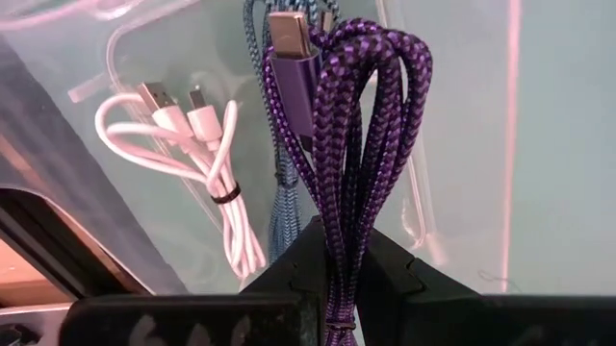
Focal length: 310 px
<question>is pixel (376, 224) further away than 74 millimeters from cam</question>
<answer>Yes</answer>
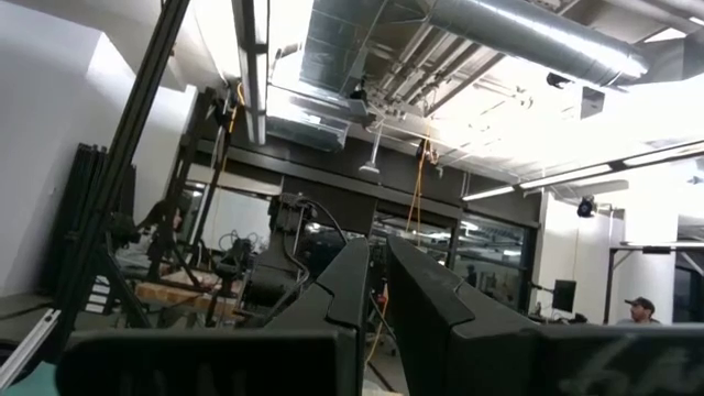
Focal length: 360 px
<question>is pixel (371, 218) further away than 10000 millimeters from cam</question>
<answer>No</answer>
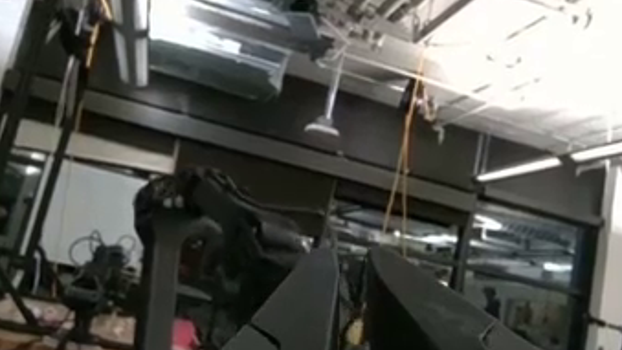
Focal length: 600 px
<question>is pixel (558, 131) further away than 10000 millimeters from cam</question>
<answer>No</answer>
